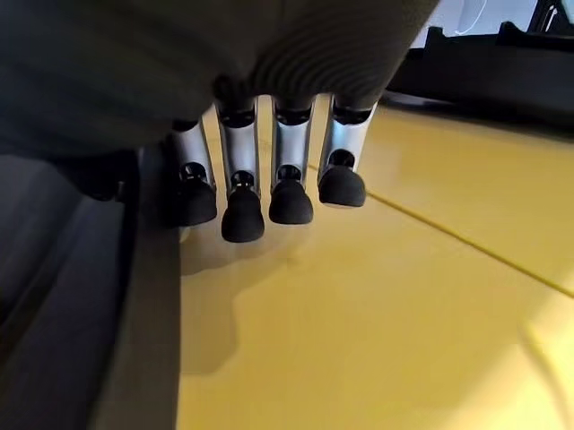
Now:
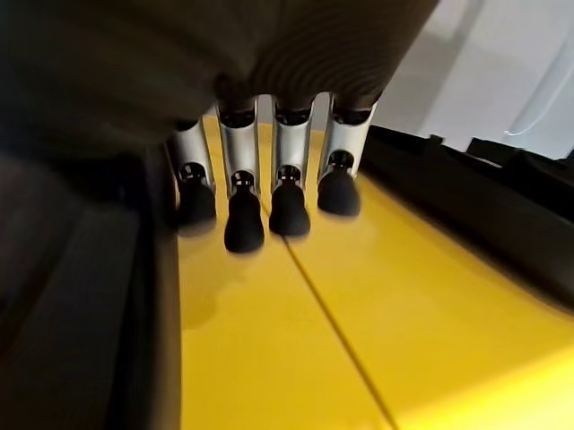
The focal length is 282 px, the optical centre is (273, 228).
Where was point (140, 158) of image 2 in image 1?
on the gripper
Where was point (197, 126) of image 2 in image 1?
on the gripper
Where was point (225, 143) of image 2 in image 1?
on the gripper
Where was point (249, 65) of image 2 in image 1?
on the gripper
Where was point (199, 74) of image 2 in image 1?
on the gripper
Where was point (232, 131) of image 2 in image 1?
on the gripper
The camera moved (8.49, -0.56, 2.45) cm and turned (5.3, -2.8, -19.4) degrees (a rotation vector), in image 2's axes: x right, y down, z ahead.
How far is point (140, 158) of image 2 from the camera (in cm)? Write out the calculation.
In image 1: it moves with the camera, so can't triangulate
Estimated depth ≈ 6.9 cm
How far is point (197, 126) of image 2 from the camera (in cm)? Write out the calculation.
In image 1: it moves with the camera, so can't triangulate
Estimated depth ≈ 9.4 cm
